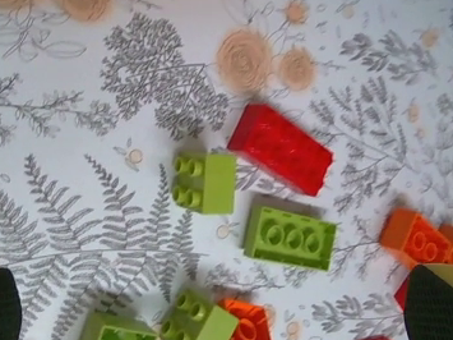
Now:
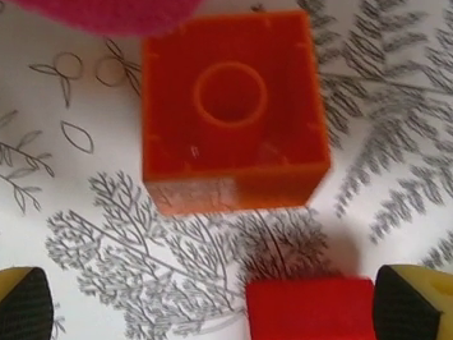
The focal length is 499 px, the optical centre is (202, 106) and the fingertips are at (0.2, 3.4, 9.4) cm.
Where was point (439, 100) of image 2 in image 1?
[16, 266]
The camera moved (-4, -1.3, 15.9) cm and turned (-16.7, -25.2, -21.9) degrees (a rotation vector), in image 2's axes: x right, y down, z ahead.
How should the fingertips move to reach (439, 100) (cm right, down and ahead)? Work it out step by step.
In image 1: (16, 266)
Lens distortion: small
With the camera's turn undone = (16, 266) rotated by (16.7, 25.2, 21.9) degrees = (228, 79)
Disparity in x = 228 - 439 = -211 px
Pixels from centre = 228 - 202 = 26 px
Depth = (focal length * move right - pixels from centre * move ahead) / disparity = (499 * (-4) - 26 * 15.9) / (-211) = (-1996 - 413.4) / (-211) = -2409.4 / (-211) = 11.4 cm
Right of the camera = (x - centre x) * depth / focal length = (439 - 202) * 11.4 / 499 = 5.4 cm
Down from the camera = (y - centre y) * depth / focal length = (100 - 106) * 11.4 / 499 = -0.1 cm
Offset = (right, down, depth) - fingertips = (5.4, -0.1, 11.4) - (0.2, 3.4, 9.4) = (5.2, -3.5, 2.0) cm
Between the fingers? no
